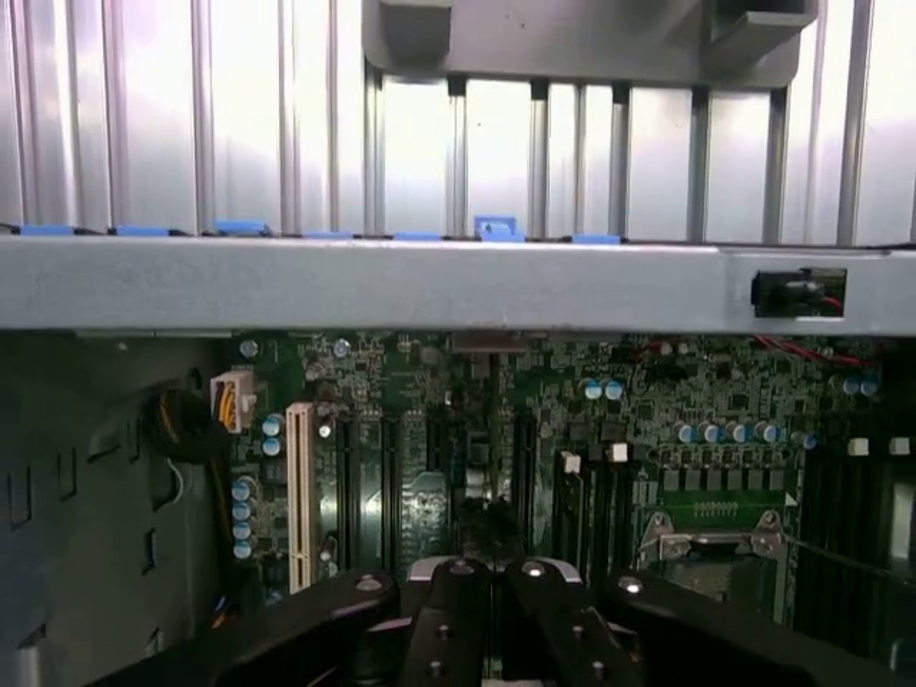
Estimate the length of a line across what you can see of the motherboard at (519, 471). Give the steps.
Real size: about 27.2 cm
Opposite edges: (231, 464), (801, 479)
Apparent size = sqrt((801 - 231)^2 + (479 - 464)^2) = 570 px
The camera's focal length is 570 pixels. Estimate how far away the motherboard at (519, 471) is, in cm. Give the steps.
Depth = focal length * real size / apparent size = 570 * 27.2 / 570 = 27.2 cm
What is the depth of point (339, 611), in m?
0.091
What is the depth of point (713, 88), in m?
0.272
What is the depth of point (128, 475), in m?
0.186
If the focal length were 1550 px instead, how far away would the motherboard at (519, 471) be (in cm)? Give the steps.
Depth = focal length * real size / apparent size = 1550 * 27.2 / 570 = 74.0 cm
